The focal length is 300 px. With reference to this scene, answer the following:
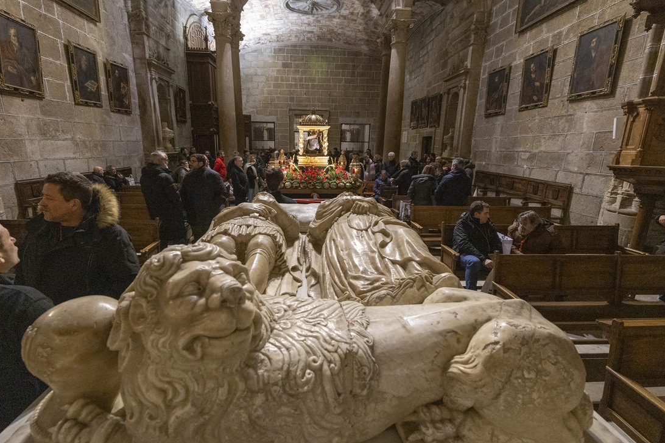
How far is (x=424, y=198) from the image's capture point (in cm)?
517

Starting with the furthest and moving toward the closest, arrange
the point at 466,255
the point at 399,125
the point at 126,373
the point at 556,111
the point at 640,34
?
the point at 399,125
the point at 556,111
the point at 640,34
the point at 466,255
the point at 126,373

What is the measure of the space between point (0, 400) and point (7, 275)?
0.52 meters

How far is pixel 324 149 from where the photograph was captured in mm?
9714

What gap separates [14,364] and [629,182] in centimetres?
570

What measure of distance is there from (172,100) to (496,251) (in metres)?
10.0

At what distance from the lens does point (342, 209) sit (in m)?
2.48

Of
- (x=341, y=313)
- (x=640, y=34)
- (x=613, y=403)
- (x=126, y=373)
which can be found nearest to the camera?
(x=126, y=373)

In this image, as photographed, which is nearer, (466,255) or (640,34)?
(466,255)

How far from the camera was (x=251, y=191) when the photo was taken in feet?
18.4

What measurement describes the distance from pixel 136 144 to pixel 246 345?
880 centimetres

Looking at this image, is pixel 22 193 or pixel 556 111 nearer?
pixel 22 193

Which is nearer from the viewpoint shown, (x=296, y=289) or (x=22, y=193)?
(x=296, y=289)

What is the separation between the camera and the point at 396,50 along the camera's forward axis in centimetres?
833

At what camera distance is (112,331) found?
2.81 ft

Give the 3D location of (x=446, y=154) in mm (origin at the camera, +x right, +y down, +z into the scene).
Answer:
(3370, -2022, 9133)

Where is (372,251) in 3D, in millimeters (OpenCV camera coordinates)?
(257, 187, 1970)

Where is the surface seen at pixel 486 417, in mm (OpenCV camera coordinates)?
(496, 631, 1020)

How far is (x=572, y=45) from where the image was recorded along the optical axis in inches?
210

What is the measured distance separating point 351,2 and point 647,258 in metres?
11.8

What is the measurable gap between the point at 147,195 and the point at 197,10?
1141 centimetres

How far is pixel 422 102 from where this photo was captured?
11469mm

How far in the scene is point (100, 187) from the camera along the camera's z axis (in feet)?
5.41
